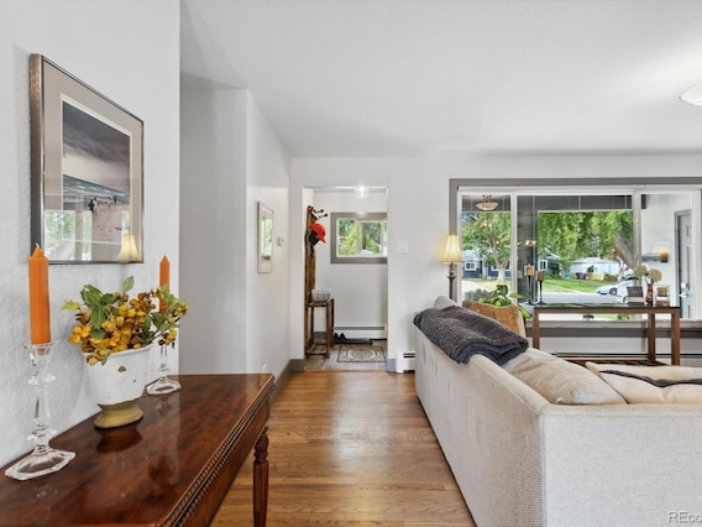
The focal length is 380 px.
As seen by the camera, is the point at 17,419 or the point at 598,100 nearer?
the point at 17,419

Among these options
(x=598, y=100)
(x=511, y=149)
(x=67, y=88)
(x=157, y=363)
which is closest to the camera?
(x=67, y=88)

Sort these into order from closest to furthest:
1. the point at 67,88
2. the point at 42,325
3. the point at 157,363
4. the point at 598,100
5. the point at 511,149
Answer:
the point at 42,325, the point at 67,88, the point at 157,363, the point at 598,100, the point at 511,149

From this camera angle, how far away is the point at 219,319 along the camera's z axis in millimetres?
2759

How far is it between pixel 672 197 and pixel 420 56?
4229mm

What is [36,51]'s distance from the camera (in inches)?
36.7

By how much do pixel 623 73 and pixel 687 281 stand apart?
3.39 meters

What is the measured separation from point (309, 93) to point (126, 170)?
190cm

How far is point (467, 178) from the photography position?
4.59m

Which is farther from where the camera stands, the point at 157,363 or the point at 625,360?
the point at 625,360

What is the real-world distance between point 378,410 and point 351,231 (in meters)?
3.35

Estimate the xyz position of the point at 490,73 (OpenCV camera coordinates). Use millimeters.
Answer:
(923, -1258, 2540)

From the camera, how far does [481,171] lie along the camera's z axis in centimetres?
458

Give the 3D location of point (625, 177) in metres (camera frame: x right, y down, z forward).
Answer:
(3.26, -1.02, 4.54)

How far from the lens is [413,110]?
10.4 feet

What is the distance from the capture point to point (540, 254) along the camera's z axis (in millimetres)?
4703

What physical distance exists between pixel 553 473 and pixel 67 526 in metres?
1.12

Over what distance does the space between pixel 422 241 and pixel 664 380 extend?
10.9ft

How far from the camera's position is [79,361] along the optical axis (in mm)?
1071

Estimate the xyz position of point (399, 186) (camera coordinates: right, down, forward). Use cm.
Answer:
(58, -91, 455)

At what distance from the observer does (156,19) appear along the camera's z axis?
4.99 ft

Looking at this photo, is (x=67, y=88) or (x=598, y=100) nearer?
(x=67, y=88)

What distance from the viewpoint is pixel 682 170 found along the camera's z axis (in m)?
4.48
